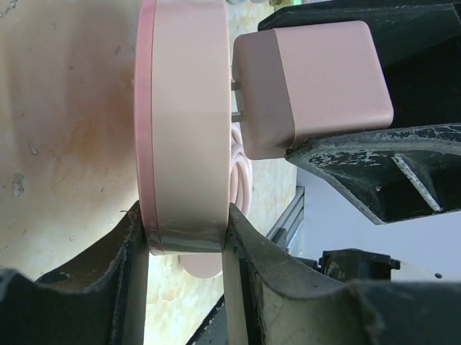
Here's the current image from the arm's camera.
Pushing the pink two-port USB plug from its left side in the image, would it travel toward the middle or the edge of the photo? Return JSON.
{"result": "the edge"}
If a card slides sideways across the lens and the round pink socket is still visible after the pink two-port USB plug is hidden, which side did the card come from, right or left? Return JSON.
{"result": "right"}
